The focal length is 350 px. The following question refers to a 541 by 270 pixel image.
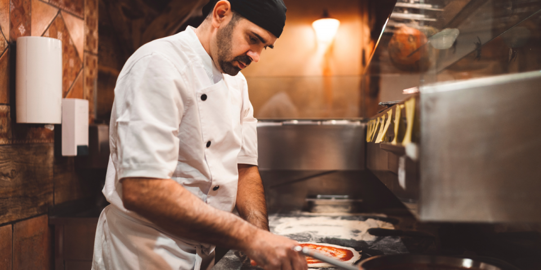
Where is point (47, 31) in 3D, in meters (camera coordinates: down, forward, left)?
(-0.55, 1.86, 1.20)

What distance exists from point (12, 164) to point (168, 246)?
1078mm

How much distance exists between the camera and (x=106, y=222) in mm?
1192

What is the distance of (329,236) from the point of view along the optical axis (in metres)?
1.62

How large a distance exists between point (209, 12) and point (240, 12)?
16 cm

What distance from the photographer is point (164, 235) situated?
3.63 feet

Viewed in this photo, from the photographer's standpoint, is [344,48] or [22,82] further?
[344,48]

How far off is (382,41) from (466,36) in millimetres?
349

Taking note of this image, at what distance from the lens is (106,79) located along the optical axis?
2.48 m

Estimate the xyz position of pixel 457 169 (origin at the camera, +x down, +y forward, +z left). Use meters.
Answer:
(0.06, 0.61, -0.33)

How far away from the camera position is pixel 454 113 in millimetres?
606

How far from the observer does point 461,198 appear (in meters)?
0.61

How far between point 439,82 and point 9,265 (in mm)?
1967

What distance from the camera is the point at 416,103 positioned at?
642 mm

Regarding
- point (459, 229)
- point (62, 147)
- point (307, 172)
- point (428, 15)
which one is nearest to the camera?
point (428, 15)

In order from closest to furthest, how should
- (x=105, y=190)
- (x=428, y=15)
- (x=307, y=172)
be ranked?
(x=428, y=15)
(x=105, y=190)
(x=307, y=172)

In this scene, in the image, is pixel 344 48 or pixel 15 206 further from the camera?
pixel 344 48

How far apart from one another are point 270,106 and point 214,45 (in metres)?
1.63

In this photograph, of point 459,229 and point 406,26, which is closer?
point 406,26

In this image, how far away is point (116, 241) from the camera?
113 centimetres

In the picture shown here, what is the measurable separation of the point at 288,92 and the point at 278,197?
2.81ft

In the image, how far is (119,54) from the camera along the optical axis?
2684mm

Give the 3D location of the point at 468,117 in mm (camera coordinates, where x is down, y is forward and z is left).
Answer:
(-31, 605, -345)
